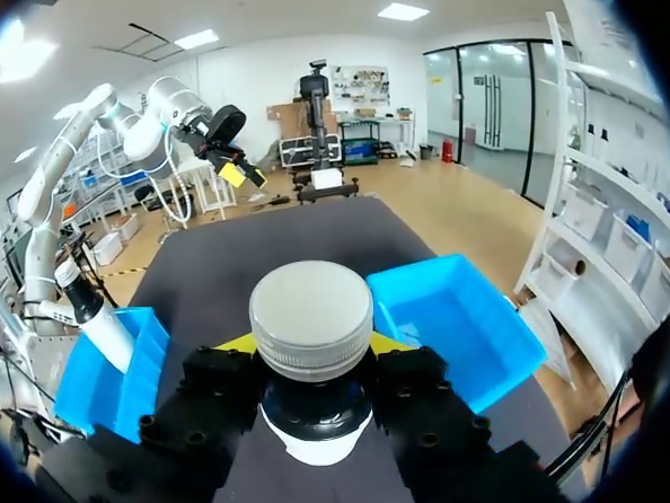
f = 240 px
[INFO] deeper of the spot at (473, 208) and the spot at (492, 166): the spot at (492, 166)
[INFO] Euclidean the spot at (473, 208)–the spot at (324, 90): 202 centimetres
[INFO] 3D dist the spot at (492, 166) to the spot at (441, 224): 210 centimetres
